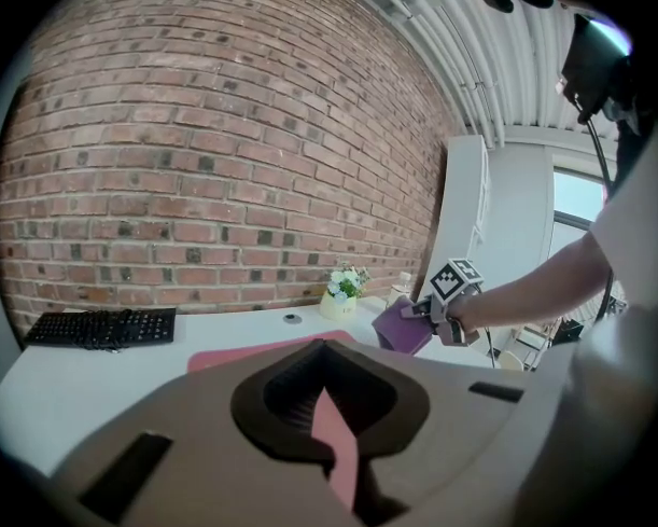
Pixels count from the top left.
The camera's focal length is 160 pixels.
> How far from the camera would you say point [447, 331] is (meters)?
0.270 meters
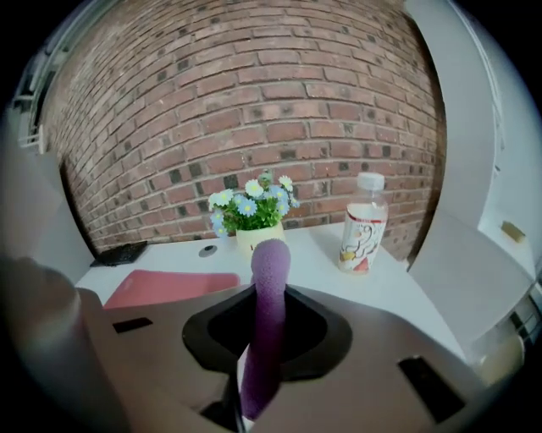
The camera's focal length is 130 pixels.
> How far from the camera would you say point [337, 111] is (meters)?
0.283 meters
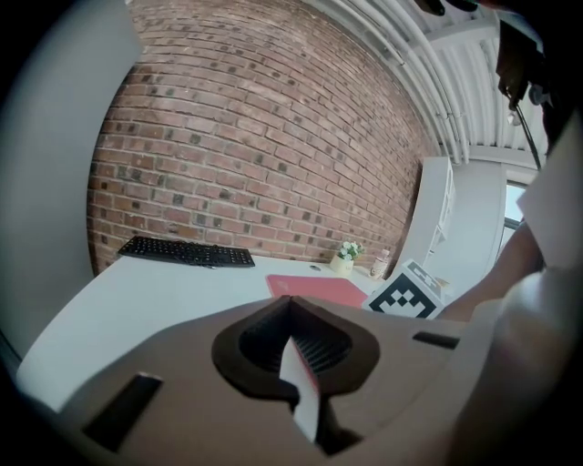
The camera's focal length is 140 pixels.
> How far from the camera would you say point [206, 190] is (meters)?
0.467 meters
